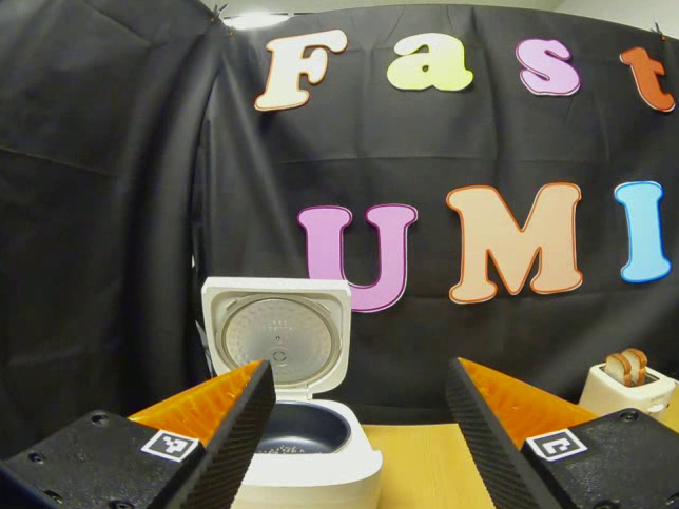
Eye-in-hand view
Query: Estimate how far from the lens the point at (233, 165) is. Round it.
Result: 34 in.
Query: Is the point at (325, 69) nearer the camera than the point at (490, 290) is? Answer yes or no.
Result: No.
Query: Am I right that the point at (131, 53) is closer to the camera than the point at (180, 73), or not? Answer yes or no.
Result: Yes.
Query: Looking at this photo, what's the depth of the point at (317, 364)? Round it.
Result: 21 in.
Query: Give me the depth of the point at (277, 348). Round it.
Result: 21 in.
